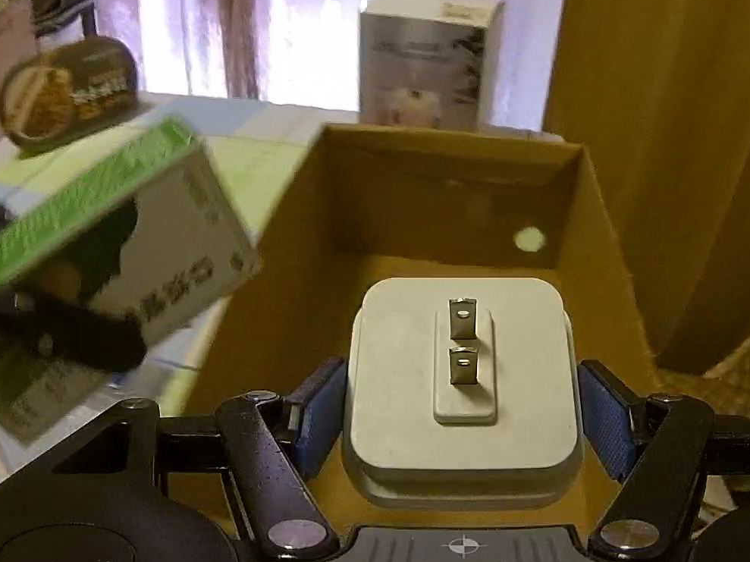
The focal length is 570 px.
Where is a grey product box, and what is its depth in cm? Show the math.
Pixel: (428, 50)
Edge pixels: (360, 53), (496, 63)
Size in the image = sqrt((496 - 360)**2 + (63 - 53)**2) = 136 px
True size ~ 14.0 cm
Distance = focal length * true size / size in the image = 570 * 14.0 / 136 = 58.7 cm
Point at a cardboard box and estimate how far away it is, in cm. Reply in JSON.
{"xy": [378, 204], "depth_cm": 48.0}
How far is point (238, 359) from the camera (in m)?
0.283
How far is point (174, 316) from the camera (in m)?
0.168
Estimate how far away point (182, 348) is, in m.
0.403
